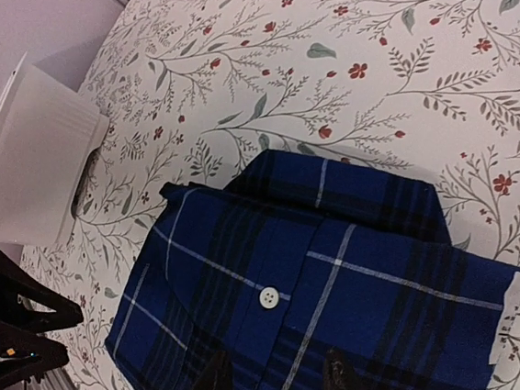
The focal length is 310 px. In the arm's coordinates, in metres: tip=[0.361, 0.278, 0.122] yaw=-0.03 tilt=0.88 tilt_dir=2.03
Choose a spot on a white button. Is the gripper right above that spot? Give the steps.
White button: at (269, 295)
Going straight down, the gripper lands at: (343, 335)
Error right in the picture ≈ -0.043 m
Error up in the picture ≈ 0.024 m
Picture right, in the arm's axes = (cos(yaw), sin(yaw)) = (cos(-0.03), sin(-0.03)) = (1.000, -0.030)
Picture up, in the arm's axes = (-sin(yaw), cos(yaw)) = (0.030, 1.000)
Move = error right × picture right + error up × picture up = -0.043 × (1.000, -0.030) + 0.024 × (0.030, 1.000) = (-0.042, 0.025) m
Goal = tip + move = (0.361, 0.278) + (-0.042, 0.025) = (0.319, 0.303) m
Length of the move = √((-0.042)² + 0.025²) = 0.049 m
Lined up (within 0.02 m)? 0.049 ≥ 0.02, so no
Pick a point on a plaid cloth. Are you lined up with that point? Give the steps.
Plaid cloth: at (349, 239)
Going straight down, the gripper lands at: (343, 335)
Error right in the picture ≈ 0.004 m
Error up in the picture ≈ 0.052 m
Picture right, in the arm's axes = (cos(yaw), sin(yaw)) = (cos(-0.03), sin(-0.03)) = (1.000, -0.030)
Picture up, in the arm's axes = (-sin(yaw), cos(yaw)) = (0.030, 1.000)
Move = error right × picture right + error up × picture up = 0.004 × (1.000, -0.030) + 0.052 × (0.030, 1.000) = (0.006, 0.052) m
Goal = tip + move = (0.361, 0.278) + (0.006, 0.052) = (0.367, 0.330) m
Length of the move = √(0.006² + 0.052²) = 0.052 m
Lined up (within 0.02 m)? 0.052 ≥ 0.02, so no
